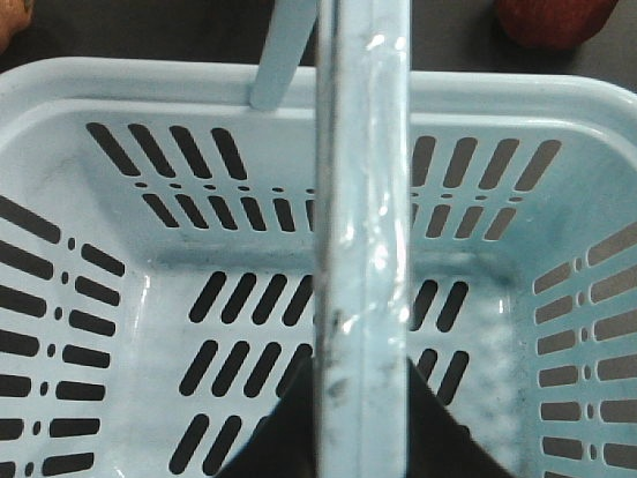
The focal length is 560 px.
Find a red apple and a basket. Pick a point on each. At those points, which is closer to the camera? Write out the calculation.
Red apple: at (539, 23), depth ≈ 34.8 cm
Basket: at (572, 334), depth ≈ 26.7 cm
Comparison: 26.7 < 34.8
Answer: basket
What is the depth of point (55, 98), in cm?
21.6
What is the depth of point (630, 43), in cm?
39.7
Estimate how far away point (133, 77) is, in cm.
21.2
